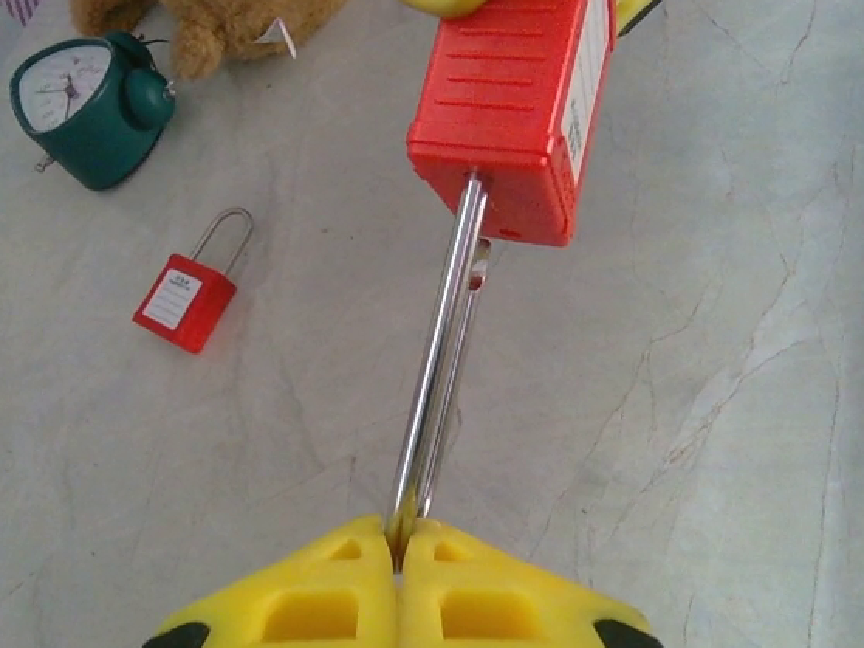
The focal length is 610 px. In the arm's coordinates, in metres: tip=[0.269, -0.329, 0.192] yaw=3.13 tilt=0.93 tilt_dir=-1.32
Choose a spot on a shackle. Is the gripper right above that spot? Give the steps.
Shackle: pixel (434, 358)
Where the gripper would land: (538, 586)
Offset right in the picture ≈ 0.012 m (measured in the arm's xy plane; from this camera angle, the point appears left of the landing spot)
Offset up in the picture ≈ 0.025 m
Picture right, in the arm's axes = (cos(yaw), sin(yaw)) = (cos(3.13), sin(3.13)) = (-1.000, 0.012)
Picture up, in the arm's axes = (-sin(yaw), cos(yaw)) = (-0.012, -1.000)
Move = offset right × picture right + offset up × picture up = 0.012 × (-1.000, 0.012) + 0.025 × (-0.012, -1.000) = (-0.012, -0.025) m
Goal = tip + move = (0.269, -0.329) + (-0.012, -0.025) = (0.257, -0.354) m
Distance to move = √((-0.012)² + (-0.025)²) = 0.028 m
Lined up (within 0.02 m)? 0.028 ≥ 0.02, so no
